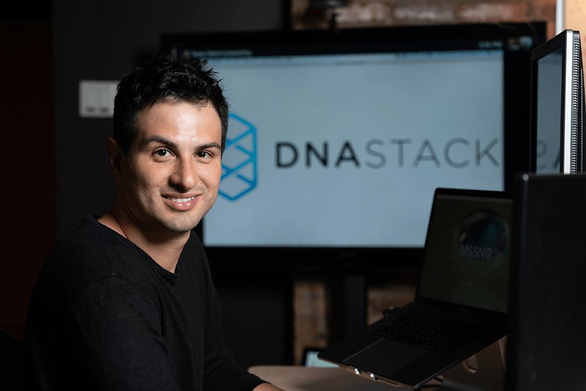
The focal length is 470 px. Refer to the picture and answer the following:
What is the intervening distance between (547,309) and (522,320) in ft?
0.13

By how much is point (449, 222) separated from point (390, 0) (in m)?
1.40

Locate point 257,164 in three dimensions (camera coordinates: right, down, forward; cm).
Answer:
(-16, -14, 210)

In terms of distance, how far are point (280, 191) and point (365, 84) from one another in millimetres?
598

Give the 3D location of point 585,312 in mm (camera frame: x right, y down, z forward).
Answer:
(362, 144, 578)

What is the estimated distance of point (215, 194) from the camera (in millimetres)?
1089

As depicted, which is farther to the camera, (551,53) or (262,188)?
(262,188)

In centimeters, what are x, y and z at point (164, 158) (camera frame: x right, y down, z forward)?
(-27, -8, 99)

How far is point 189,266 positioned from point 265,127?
1.00 m

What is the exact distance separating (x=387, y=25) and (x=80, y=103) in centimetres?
148

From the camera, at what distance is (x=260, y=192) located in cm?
211

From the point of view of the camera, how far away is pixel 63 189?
89.3 inches

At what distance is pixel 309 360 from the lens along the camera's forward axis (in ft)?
7.32

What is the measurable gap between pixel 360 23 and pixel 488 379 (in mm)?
1676

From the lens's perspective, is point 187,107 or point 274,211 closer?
point 187,107

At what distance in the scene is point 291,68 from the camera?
206 cm

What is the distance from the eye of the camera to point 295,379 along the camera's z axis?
123cm

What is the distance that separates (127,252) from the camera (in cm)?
93

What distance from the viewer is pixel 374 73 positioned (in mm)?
2027

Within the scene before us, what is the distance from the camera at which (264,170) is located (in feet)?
6.90

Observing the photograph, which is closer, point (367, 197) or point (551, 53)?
point (551, 53)
